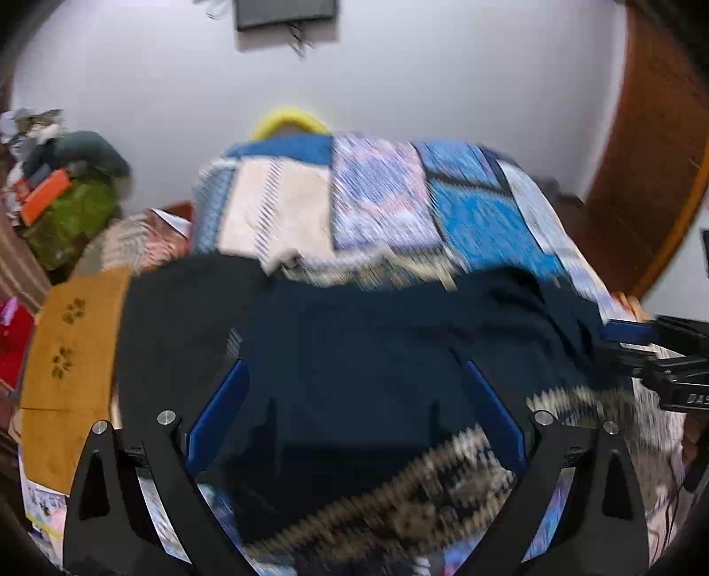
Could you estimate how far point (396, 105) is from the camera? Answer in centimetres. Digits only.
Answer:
105.0
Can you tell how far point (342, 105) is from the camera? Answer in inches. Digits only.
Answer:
40.1
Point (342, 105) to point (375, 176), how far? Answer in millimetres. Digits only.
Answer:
817
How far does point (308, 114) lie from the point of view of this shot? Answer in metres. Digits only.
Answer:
1.026
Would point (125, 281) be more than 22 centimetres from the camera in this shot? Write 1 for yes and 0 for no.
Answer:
1
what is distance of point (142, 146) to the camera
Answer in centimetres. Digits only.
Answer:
88.6
